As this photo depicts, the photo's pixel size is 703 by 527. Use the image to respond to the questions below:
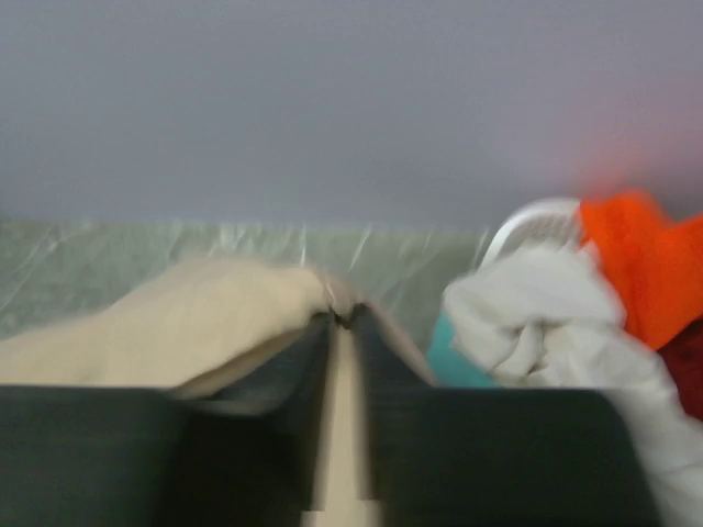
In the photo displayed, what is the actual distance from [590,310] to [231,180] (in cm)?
41.4

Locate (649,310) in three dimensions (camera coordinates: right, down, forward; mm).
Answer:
(263, 44, 388)

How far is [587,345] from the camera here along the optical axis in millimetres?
353

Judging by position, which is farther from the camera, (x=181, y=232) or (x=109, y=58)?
(x=181, y=232)

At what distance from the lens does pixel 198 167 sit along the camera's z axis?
510 mm

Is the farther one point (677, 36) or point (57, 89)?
point (57, 89)

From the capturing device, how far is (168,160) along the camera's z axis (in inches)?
19.89

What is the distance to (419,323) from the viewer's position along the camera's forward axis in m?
0.52

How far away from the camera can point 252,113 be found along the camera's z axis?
41.5cm

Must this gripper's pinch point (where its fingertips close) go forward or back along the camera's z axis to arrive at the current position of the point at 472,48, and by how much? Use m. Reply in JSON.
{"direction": "forward", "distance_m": 0.170}

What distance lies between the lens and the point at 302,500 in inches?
3.44

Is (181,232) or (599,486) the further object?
(181,232)

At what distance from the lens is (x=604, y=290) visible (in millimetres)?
378

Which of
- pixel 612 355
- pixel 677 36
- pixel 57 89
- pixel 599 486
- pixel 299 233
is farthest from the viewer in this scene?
pixel 299 233

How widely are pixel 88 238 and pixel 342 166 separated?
436 millimetres

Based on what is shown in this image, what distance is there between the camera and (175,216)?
2.071 feet

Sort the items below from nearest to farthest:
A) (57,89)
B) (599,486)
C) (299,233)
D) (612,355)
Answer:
(599,486) < (612,355) < (57,89) < (299,233)

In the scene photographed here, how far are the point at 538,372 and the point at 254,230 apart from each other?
1.363 ft

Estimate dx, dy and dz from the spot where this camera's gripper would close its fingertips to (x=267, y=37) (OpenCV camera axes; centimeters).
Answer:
(-6.7, -19.1, 18.3)

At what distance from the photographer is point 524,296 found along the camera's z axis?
0.37 meters

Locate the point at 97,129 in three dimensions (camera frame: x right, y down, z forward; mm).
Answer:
(-287, -144, 467)

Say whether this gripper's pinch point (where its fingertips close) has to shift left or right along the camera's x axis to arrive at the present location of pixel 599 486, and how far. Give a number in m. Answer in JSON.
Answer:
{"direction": "right", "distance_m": 0.022}

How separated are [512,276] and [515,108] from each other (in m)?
0.15

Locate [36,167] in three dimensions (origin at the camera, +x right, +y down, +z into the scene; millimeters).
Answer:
(-420, -122, 553)

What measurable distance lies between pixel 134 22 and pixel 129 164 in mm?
224

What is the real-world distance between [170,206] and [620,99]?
0.55 m

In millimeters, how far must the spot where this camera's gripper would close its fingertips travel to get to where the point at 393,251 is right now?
417
